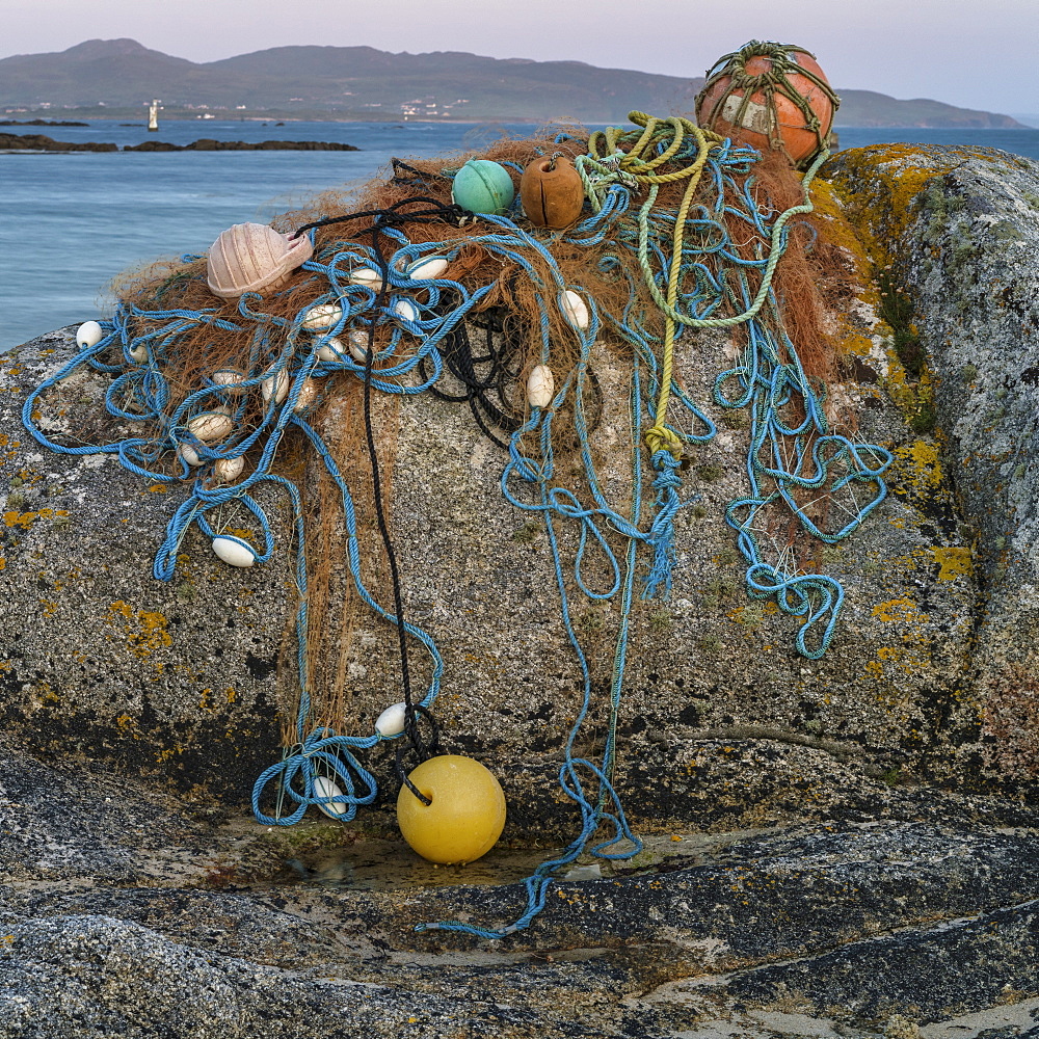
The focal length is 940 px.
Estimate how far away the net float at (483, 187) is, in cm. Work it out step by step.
Opposite edges: (451, 190), (514, 190)
True size ≈ 27.4 cm
Size in the image = 514 - 451 = 63 px
Depth = focal length · true size / size in the image = 940 · 27.4 / 63 = 408.8 cm
